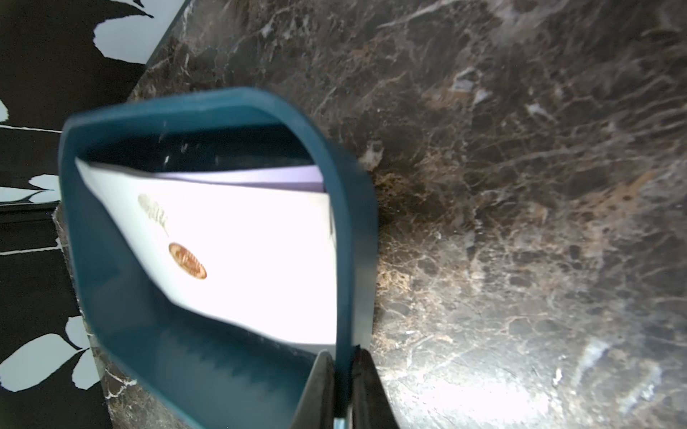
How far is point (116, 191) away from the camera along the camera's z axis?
0.541 ft

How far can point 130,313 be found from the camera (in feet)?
0.643

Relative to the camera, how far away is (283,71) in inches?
6.38

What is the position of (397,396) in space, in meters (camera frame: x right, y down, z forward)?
(0.034, 0.105, 0.148)

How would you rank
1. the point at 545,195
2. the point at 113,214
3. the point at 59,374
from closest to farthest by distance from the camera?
the point at 545,195 → the point at 113,214 → the point at 59,374

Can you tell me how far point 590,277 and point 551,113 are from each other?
0.065 meters

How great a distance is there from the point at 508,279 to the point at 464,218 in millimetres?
32

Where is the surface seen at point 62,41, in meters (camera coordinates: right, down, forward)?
(-0.255, -0.147, 0.219)

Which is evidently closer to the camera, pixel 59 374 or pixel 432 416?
pixel 432 416

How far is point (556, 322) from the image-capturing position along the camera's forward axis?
0.351 ft

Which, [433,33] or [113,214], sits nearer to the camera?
[433,33]

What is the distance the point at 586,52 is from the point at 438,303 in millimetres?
116

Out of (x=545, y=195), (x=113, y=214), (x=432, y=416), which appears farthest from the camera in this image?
(x=113, y=214)

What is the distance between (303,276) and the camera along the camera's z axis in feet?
0.451

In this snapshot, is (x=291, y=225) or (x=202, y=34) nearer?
(x=291, y=225)

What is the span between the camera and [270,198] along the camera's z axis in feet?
0.407

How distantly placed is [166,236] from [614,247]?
24.0 cm

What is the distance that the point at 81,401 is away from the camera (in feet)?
1.490

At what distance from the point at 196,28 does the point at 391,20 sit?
0.551ft

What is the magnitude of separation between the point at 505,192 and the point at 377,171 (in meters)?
0.062

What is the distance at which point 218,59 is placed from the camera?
19.0 centimetres

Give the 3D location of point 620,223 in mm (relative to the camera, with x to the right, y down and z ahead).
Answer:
(107, 3, 94)

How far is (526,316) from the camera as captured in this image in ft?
0.367
